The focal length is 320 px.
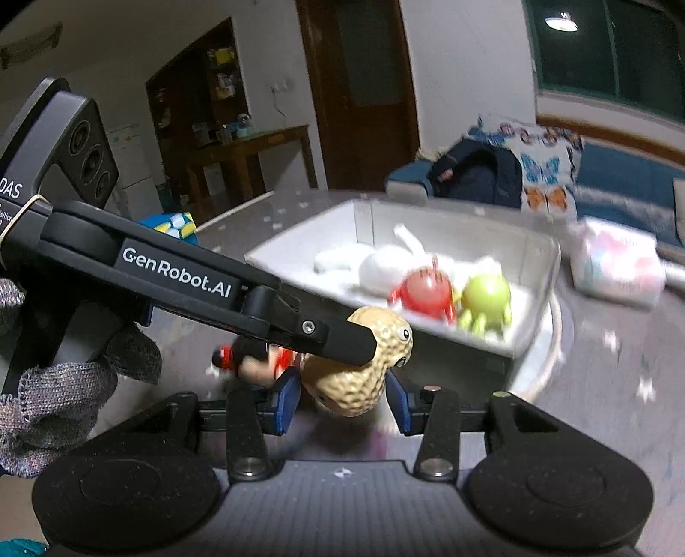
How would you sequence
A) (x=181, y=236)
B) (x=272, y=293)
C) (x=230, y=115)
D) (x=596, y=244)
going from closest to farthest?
1. (x=272, y=293)
2. (x=596, y=244)
3. (x=181, y=236)
4. (x=230, y=115)

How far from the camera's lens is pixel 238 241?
22.59 inches

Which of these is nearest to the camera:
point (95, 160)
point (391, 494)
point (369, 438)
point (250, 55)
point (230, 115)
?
point (391, 494)

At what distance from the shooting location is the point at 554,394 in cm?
21.0

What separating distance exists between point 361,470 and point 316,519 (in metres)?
0.01

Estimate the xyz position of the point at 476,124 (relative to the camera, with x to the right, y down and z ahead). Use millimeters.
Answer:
(757, -986, 1504)

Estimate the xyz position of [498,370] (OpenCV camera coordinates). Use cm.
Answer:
(9.9, 4.6, 18.3)

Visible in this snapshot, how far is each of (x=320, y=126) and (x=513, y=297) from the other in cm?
245.1

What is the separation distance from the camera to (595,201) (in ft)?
4.10

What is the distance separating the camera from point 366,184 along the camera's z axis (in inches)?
103.24

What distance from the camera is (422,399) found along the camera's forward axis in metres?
0.10

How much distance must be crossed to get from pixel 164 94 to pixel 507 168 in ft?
14.63

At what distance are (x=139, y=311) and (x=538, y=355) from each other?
30.0 centimetres

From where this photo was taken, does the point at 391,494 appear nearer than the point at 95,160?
Yes

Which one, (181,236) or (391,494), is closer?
(391,494)

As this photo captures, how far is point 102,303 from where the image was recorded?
0.10 m

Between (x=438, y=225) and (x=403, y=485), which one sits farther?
(x=438, y=225)

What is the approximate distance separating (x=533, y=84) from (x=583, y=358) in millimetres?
1885

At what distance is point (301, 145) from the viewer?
2.50 m

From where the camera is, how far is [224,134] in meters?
2.38

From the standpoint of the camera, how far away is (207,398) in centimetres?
26.7

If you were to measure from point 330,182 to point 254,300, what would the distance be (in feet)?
8.77

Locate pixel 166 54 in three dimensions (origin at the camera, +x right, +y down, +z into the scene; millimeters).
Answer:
(-2249, -3107, 2684)
